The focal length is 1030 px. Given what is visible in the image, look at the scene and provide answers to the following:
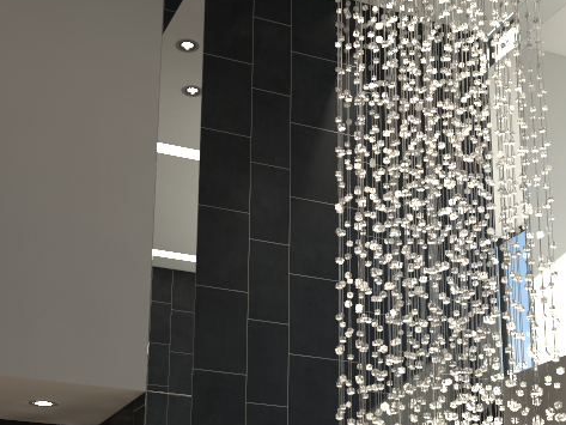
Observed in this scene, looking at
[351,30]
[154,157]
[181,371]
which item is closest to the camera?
[181,371]

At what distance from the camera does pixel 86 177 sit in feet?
21.6

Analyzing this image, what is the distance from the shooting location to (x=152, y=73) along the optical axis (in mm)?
7064

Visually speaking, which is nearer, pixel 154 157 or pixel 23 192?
pixel 23 192

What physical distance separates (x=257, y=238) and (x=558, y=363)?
2315 millimetres

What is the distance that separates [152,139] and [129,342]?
1.40 metres

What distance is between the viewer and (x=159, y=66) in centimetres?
711

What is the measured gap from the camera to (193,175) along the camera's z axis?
6.91 meters

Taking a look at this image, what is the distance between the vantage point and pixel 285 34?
7.64 m

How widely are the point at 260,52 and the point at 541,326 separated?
2851 millimetres

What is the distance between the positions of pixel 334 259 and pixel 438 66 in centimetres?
191

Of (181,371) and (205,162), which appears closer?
(181,371)

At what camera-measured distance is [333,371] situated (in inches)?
268

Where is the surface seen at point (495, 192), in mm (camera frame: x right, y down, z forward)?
(1594, -135, 7934)

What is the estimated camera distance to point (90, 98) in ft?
22.3

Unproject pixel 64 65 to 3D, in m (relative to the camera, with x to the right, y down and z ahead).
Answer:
(-1.42, -0.93, 6.81)

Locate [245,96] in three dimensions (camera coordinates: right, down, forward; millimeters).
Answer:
(-262, -782, 7309)

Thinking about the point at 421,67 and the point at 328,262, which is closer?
the point at 328,262

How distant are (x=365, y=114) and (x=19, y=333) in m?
3.05

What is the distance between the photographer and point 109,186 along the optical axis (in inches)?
261

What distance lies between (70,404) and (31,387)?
486mm

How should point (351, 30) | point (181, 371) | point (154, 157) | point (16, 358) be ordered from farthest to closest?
point (351, 30), point (154, 157), point (181, 371), point (16, 358)

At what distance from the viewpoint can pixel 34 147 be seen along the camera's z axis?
21.4 ft
